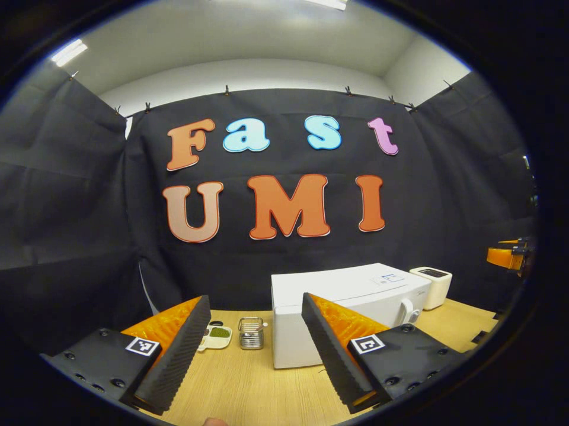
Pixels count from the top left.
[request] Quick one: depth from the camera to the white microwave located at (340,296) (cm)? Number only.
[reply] 39
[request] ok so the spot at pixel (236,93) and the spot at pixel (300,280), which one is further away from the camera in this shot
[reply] spot at pixel (236,93)
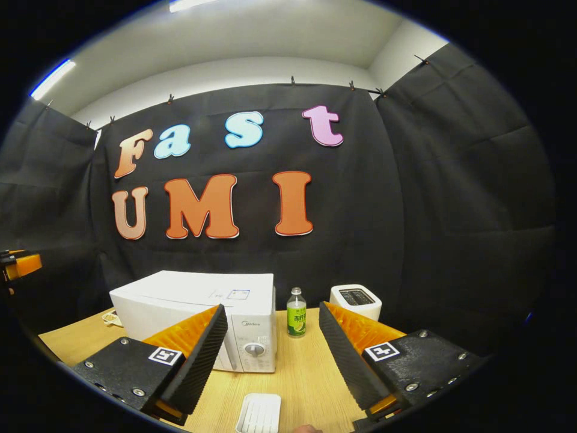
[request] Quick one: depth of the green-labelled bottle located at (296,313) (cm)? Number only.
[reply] 51
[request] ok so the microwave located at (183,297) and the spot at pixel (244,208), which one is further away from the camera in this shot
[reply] spot at pixel (244,208)
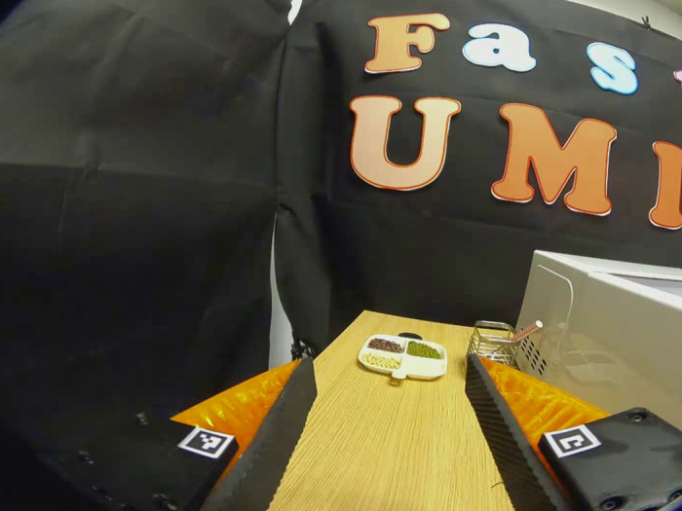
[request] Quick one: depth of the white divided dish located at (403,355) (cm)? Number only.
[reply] 52
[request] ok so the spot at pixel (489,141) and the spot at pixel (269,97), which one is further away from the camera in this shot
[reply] spot at pixel (269,97)
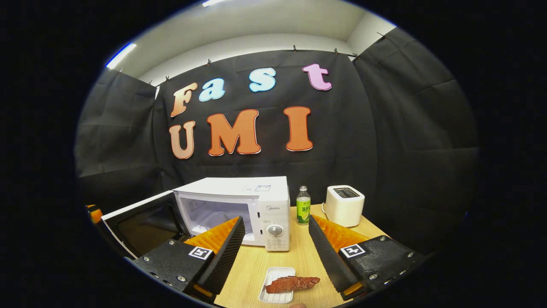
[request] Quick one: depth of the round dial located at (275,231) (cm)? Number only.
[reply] 33
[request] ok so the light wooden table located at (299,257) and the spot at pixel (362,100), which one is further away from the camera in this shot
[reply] spot at pixel (362,100)
